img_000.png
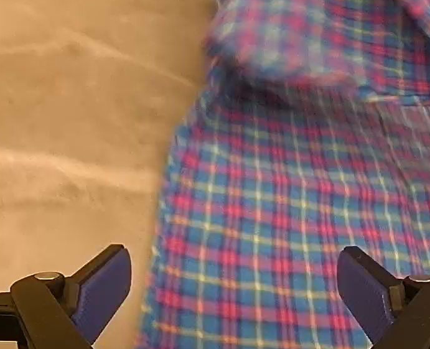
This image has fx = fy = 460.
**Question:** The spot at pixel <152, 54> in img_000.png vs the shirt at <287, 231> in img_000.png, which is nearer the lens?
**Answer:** The shirt at <287, 231> in img_000.png

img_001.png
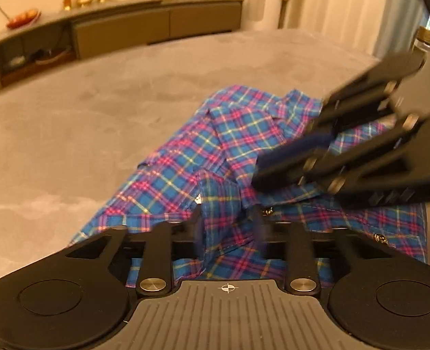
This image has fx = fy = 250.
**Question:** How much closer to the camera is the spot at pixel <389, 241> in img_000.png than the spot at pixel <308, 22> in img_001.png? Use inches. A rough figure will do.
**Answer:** 54 inches

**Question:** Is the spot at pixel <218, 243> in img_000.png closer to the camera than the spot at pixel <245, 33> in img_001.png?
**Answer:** Yes

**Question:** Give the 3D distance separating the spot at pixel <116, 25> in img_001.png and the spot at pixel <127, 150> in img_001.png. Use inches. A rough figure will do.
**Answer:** Around 50 inches

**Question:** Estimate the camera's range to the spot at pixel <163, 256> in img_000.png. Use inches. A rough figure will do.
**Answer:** Around 9 inches

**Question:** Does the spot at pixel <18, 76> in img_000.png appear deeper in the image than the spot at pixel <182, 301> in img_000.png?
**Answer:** Yes

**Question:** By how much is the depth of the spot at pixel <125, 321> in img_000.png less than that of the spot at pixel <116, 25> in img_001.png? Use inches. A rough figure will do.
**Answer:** 37 inches

